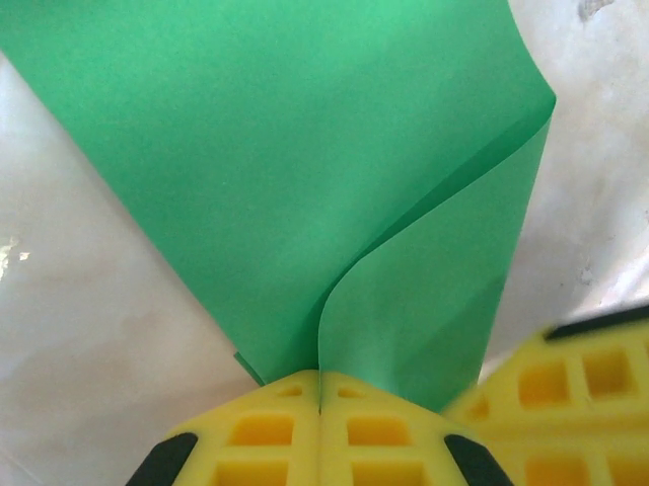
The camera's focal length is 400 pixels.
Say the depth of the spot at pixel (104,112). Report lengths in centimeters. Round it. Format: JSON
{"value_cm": 6}
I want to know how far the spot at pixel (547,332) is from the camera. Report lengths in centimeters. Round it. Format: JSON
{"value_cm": 9}
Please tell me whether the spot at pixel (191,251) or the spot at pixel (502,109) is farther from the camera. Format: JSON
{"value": "spot at pixel (502,109)"}
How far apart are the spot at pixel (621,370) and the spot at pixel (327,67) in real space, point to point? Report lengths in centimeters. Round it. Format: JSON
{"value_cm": 8}
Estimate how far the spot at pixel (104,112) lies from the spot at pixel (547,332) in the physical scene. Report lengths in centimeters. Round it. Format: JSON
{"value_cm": 10}
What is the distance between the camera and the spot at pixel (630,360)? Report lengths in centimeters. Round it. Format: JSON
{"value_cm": 7}
